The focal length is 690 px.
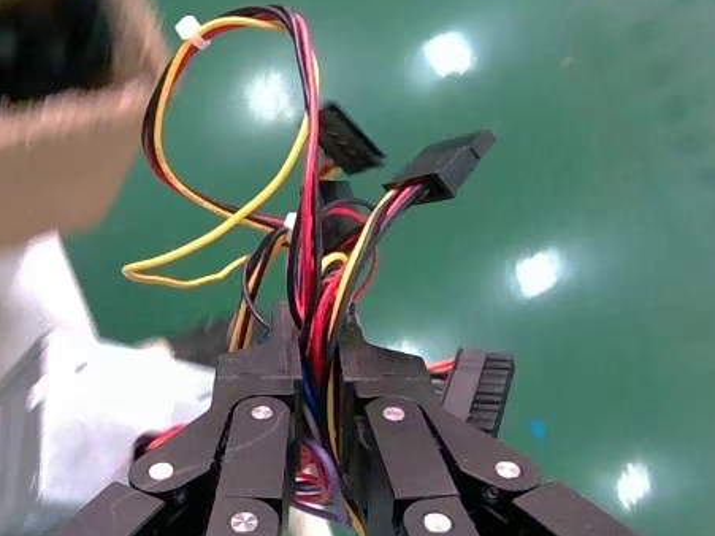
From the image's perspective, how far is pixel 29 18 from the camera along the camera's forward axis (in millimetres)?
369

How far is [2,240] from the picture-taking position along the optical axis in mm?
404

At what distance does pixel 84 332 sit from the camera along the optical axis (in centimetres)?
58.9

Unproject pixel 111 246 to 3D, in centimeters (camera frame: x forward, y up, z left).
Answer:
(143.7, 4.6, 52.8)

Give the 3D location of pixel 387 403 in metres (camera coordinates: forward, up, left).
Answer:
(0.119, -0.023, -0.005)

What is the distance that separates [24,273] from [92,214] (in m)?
0.166

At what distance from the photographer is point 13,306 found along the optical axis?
552mm

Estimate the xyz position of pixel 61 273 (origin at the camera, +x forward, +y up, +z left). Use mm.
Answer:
(587, -4, 263)

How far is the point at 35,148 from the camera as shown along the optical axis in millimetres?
334

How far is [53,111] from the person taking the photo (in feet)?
1.090

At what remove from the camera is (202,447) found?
4.05 inches

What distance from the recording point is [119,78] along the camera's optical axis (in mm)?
383

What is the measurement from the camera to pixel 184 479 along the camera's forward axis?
9.5cm
